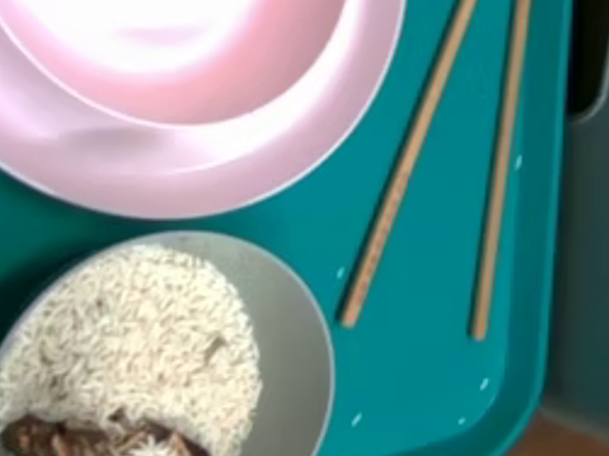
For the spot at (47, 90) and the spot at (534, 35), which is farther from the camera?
spot at (534, 35)

